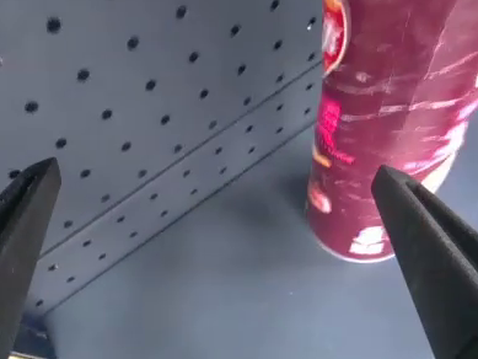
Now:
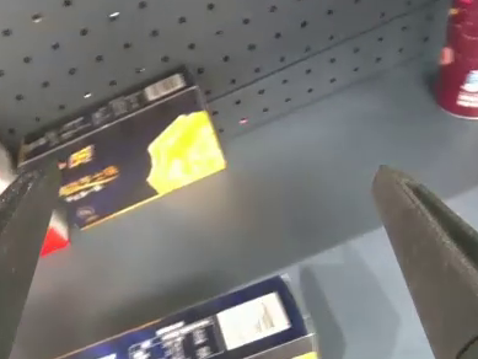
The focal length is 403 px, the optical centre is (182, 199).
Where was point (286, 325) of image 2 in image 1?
out of view
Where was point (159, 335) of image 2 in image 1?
out of view
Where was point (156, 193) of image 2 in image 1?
out of view
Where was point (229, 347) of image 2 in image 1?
out of view
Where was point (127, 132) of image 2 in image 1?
out of view
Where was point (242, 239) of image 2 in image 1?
out of view
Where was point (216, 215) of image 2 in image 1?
out of view
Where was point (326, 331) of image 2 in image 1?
out of view
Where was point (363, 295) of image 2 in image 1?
out of view
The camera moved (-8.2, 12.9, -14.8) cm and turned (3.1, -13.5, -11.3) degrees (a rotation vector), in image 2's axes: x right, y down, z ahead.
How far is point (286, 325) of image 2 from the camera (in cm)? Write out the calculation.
In image 1: out of view, so can't triangulate
Depth ≈ 19.3 cm
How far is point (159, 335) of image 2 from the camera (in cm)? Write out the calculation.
In image 1: out of view, so can't triangulate
Depth ≈ 21.2 cm
